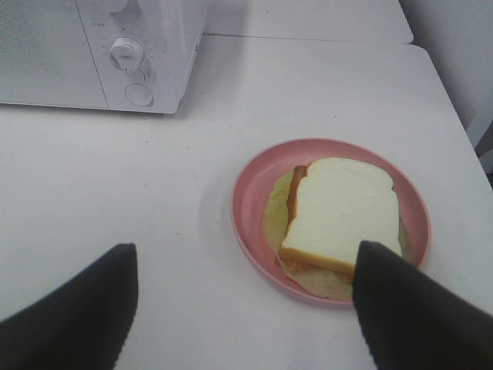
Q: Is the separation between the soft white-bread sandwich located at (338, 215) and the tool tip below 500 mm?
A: yep
